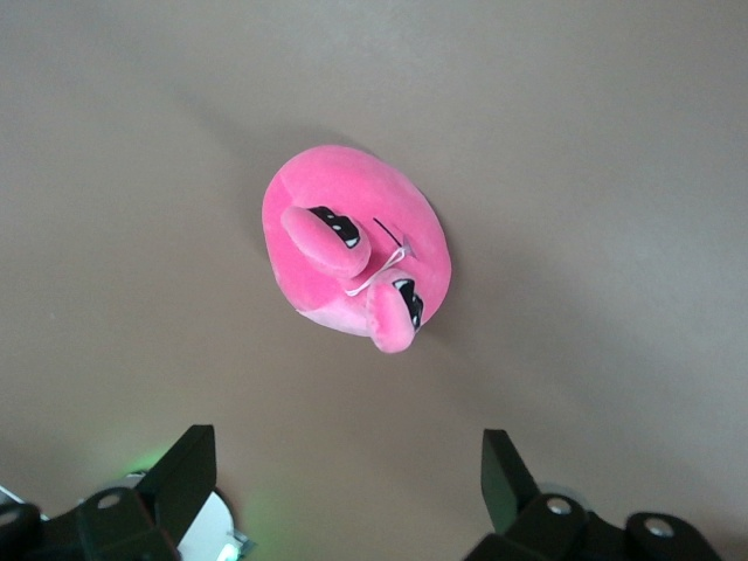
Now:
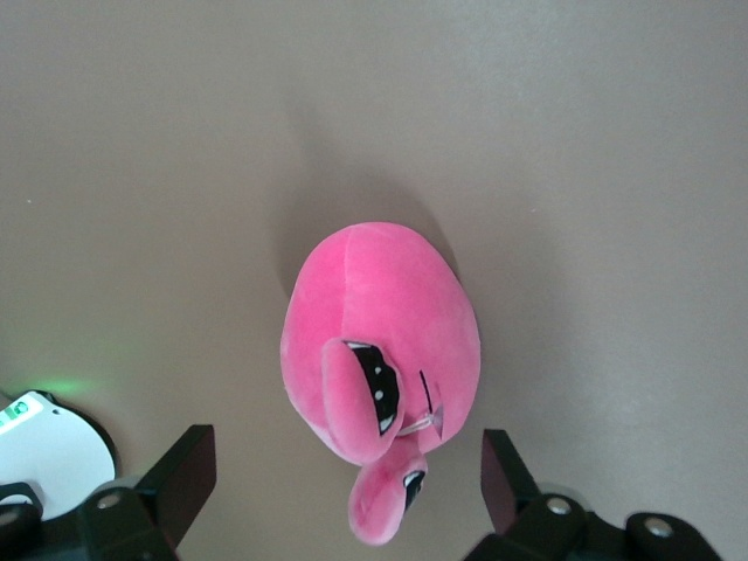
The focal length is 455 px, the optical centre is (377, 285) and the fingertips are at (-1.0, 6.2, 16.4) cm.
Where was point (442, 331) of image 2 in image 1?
[377, 186]
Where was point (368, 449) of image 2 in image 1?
[341, 255]
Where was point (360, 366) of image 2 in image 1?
[313, 214]
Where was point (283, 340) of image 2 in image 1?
[274, 271]
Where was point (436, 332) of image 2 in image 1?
[372, 188]
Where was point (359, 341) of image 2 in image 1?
[309, 207]
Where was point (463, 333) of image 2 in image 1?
[399, 186]
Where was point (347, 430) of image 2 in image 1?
[316, 245]
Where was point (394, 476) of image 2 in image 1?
[384, 283]
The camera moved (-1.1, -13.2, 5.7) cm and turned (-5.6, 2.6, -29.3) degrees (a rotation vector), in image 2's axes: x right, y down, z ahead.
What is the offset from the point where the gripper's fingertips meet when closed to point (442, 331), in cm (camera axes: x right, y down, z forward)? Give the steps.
In image 1: (377, 186)
Lens distortion: small
Corrected for the turn = (377, 186) rotated by (5.6, -2.6, 29.3) degrees = (418, 148)
Parallax in y = 148 − 331 = -183 px
Pixels from centre = 148 − 285 = -137 px
Depth = (focal length × move down − pixels from centre × move ahead) ÷ parallax = (455 × (-13.2) − (-137) × 5.7) ÷ (-183) = (-6006 − (-780.9)) ÷ (-183) = -5225.1 ÷ (-183) = 28.6 cm
Right of the camera = (x − centre x) × depth ÷ focal length = (442 − 377) × 28.6 ÷ 455 = 4.1 cm
Down from the camera = (y − centre y) × depth ÷ focal length = (331 − 285) × 28.6 ÷ 455 = 2.9 cm
Offset = (right, down, depth) − fingertips = (4.1, 2.9, 28.6) − (-1.0, 6.2, 16.4) = (5.1, -3.3, 12.2) cm
Would the fingertips close on that exact spot? no
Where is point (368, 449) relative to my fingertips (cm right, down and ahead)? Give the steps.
In image 1: (341, 255)
Lens distortion: small
Corrected for the turn = (341, 255) rotated by (5.6, -2.6, 29.3) degrees = (351, 192)
Parallax in y = 192 − 449 = -257 px
Pixels from centre = 192 − 285 = -93 px
Depth = (focal length × move down − pixels from centre × move ahead) ÷ parallax = (455 × (-13.2) − (-93) × 5.7) ÷ (-257) = (-6006 − (-530.1)) ÷ (-257) = -5475.9 ÷ (-257) = 21.3 cm
Right of the camera = (x − centre x) × depth ÷ focal length = (368 − 377) × 21.3 ÷ 455 = -0.4 cm
Down from the camera = (y − centre y) × depth ÷ focal length = (449 − 285) × 21.3 ÷ 455 = 7.7 cm
Offset = (right, down, depth) − fingertips = (-0.4, 7.7, 21.3) − (-1.0, 6.2, 16.4) = (0.6, 1.5, 4.9) cm
Would the fingertips close on that exact spot? no
